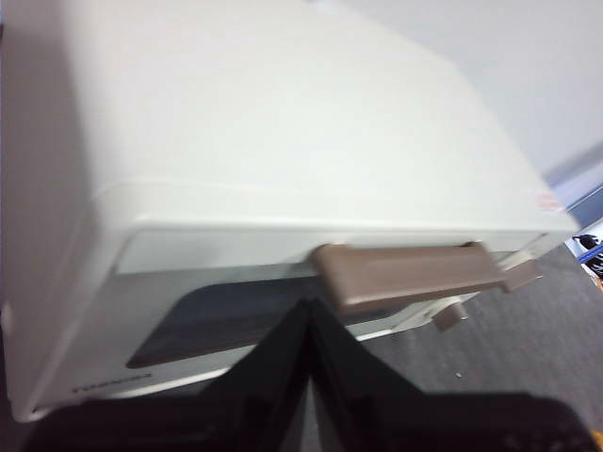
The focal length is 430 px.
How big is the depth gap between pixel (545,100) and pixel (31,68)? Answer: 27.8 inches
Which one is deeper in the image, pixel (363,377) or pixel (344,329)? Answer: Pixel (344,329)
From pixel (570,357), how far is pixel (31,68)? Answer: 29.8 inches
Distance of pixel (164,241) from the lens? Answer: 5.1 inches
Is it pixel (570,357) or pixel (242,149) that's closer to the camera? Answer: Pixel (242,149)
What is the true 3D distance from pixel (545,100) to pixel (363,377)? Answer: 38.4 inches
